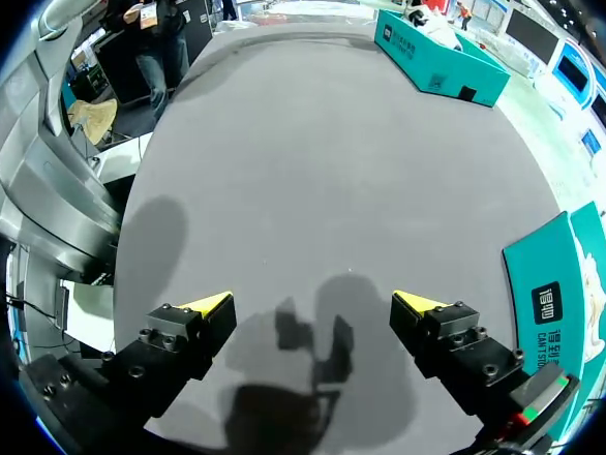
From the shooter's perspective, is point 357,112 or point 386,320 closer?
point 386,320

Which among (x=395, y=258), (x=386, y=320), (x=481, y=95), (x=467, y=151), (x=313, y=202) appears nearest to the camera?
(x=386, y=320)

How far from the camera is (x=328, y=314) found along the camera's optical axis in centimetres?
22.9

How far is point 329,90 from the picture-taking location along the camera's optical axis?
0.39 m

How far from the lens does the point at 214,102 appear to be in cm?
38.7

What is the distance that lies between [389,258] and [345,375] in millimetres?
150

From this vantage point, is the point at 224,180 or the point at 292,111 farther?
the point at 292,111

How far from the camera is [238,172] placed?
0.31 meters

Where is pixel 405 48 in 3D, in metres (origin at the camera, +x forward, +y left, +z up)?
(0.381, -0.265, 0.468)

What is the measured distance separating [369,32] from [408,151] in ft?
2.35

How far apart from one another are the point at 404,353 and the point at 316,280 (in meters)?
0.14

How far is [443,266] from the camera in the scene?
9.54 inches

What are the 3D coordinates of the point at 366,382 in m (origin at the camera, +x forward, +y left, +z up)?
(0.194, -0.069, -0.175)

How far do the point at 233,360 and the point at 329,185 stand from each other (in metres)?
0.26

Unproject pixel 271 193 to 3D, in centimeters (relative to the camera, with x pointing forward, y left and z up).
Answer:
(29.2, 4.3, 4.5)

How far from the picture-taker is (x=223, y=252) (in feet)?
0.86

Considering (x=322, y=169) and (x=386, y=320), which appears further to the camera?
(x=322, y=169)

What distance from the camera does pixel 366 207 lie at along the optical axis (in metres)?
0.28

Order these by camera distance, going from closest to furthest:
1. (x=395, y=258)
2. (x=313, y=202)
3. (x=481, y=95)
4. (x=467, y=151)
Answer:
(x=395, y=258)
(x=313, y=202)
(x=467, y=151)
(x=481, y=95)

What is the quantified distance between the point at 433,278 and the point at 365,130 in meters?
0.26

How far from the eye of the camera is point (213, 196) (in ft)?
0.96

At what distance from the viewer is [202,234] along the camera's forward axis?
272 mm

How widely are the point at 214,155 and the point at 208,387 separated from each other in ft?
1.10
